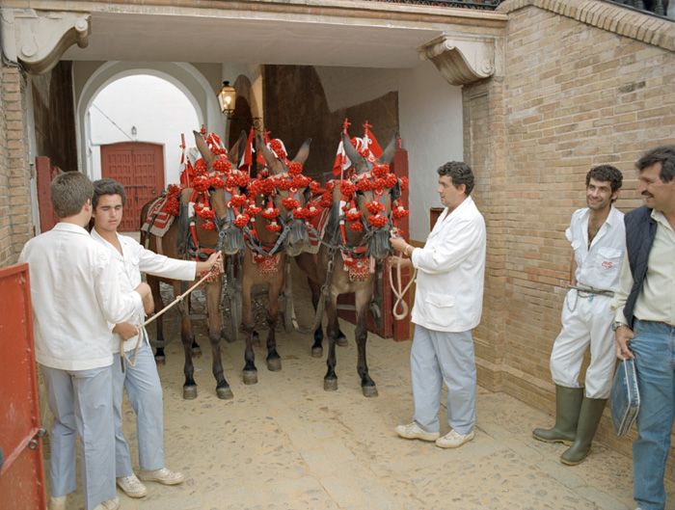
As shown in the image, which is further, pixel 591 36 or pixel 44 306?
pixel 591 36

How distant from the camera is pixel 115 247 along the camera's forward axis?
138 inches

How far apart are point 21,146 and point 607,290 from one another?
4534 mm

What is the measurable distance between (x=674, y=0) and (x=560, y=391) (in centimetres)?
312

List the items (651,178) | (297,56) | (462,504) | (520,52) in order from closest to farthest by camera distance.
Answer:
(651,178)
(462,504)
(520,52)
(297,56)

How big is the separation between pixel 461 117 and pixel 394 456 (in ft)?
11.8

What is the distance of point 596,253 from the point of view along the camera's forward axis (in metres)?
3.96

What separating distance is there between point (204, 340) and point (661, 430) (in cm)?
552

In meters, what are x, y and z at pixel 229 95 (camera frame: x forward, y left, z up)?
(10.30, 1.97, 2.89)

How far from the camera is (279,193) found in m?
5.37

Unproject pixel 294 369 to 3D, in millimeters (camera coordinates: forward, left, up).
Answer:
(6250, 472, -1262)

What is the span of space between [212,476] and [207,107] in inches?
542

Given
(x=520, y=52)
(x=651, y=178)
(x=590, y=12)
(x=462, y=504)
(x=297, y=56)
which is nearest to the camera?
(x=651, y=178)

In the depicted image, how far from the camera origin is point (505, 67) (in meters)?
5.46

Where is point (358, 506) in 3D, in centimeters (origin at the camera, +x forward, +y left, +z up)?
(361, -13, -160)

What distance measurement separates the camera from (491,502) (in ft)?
11.9

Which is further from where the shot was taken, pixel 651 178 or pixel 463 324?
pixel 463 324

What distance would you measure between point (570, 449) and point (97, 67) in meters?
13.6

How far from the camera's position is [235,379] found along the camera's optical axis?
5.94 meters

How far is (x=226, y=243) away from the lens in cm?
492

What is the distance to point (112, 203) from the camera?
3.41 meters

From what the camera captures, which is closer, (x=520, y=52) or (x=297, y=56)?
(x=520, y=52)

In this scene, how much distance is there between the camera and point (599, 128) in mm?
4422
